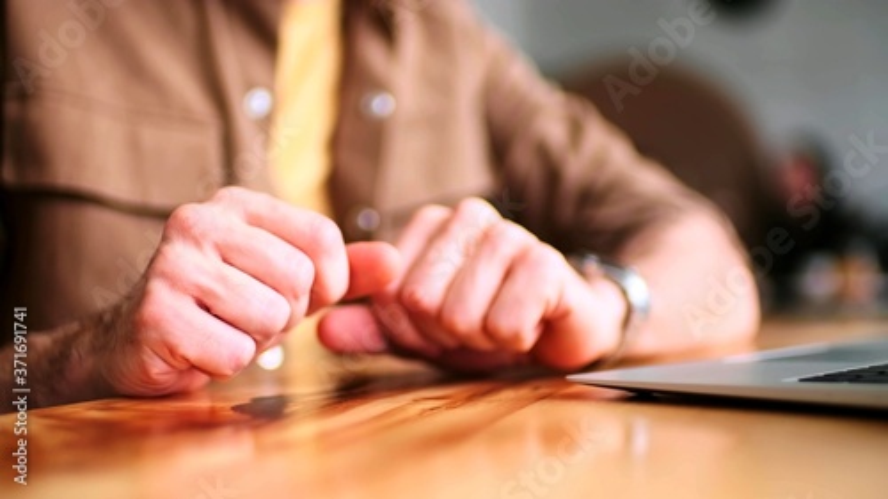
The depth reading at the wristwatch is 1031 millimeters.
